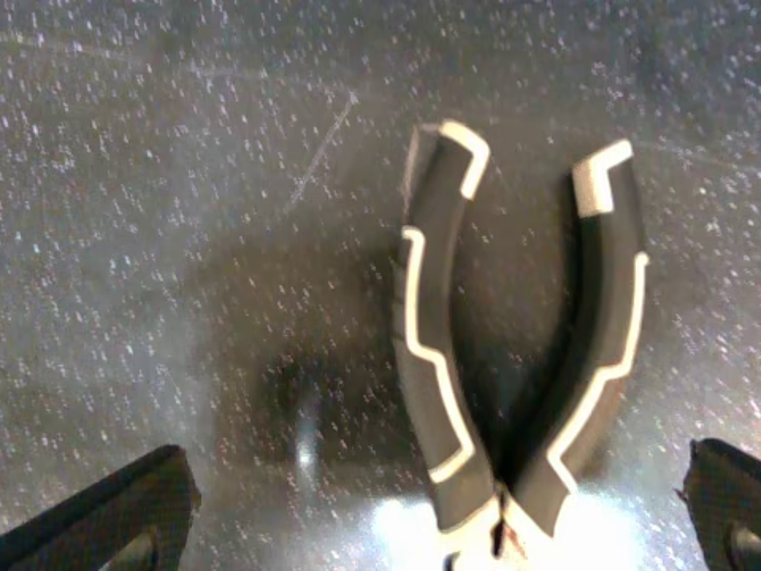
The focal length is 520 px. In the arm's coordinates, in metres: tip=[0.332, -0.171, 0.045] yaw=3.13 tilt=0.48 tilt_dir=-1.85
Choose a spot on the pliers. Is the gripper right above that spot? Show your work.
Pliers: at (479, 502)
Going straight down, the gripper lands at: (423, 447)
Offset right in the picture ≈ 0.013 m
Offset up in the picture ≈ -0.013 m
Picture right, in the arm's axes = (cos(yaw), sin(yaw)) = (cos(3.13), sin(3.13)) = (-1.000, 0.012)
Picture up, in the arm's axes = (-sin(yaw), cos(yaw)) = (-0.012, -1.000)
Move = offset right × picture right + offset up × picture up = 0.013 × (-1.000, 0.012) + (-0.013) × (-0.012, -1.000) = (-0.013, 0.013) m
New position = tip + move = (0.332, -0.171) + (-0.013, 0.013) = (0.319, -0.158) m
Distance to move = √((-0.013)² + 0.013²) = 0.018 m
Lined up (within 0.02 m)? 0.018 < 0.02, so yes
